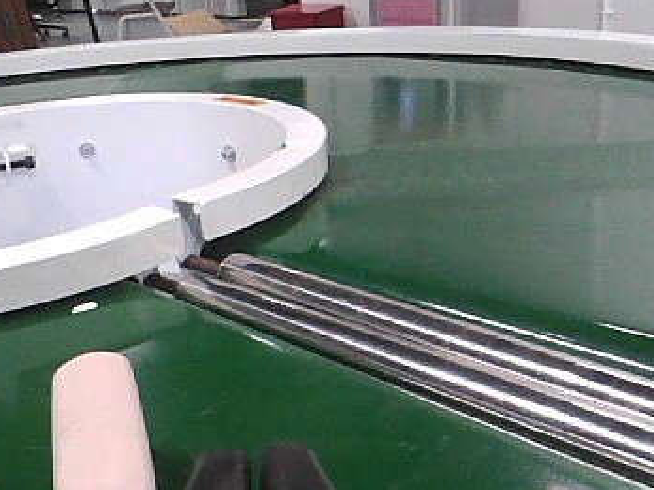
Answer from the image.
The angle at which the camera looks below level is 20°.
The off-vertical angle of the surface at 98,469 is 83°.
